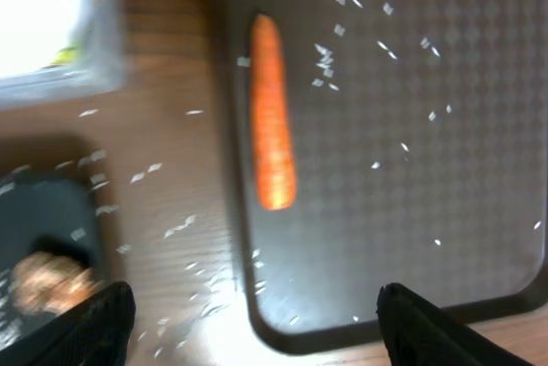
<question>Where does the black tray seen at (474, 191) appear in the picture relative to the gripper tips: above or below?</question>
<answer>above</answer>
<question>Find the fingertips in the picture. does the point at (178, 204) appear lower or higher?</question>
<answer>higher</answer>
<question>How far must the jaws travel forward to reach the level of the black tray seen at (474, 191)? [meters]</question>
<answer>0.183</answer>
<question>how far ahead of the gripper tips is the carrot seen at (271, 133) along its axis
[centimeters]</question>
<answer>15.3</answer>
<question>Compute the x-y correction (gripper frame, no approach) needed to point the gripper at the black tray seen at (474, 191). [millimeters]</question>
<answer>right by 188, down by 59</answer>
